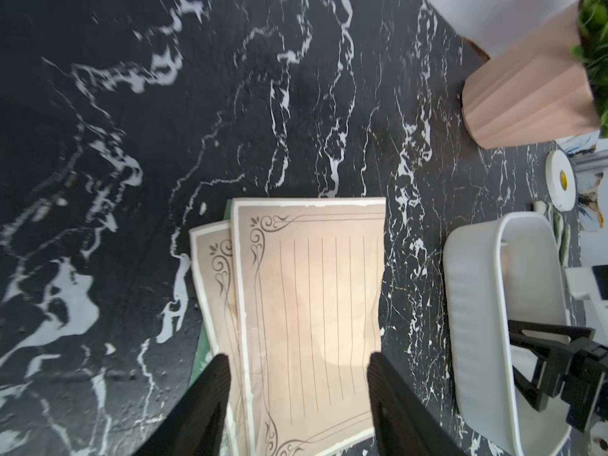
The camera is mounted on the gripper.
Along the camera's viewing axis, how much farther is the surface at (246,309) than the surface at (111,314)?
Roughly 0.034 m.
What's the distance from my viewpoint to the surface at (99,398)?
Somewhere near 0.140 m.
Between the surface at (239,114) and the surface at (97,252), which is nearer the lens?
The surface at (97,252), it seems.
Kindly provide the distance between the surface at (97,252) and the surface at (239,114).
About 0.126 m apart.
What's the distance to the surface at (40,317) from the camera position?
It's 0.130 m away.
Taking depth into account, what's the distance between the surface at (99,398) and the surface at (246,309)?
Around 0.089 m, point to point.
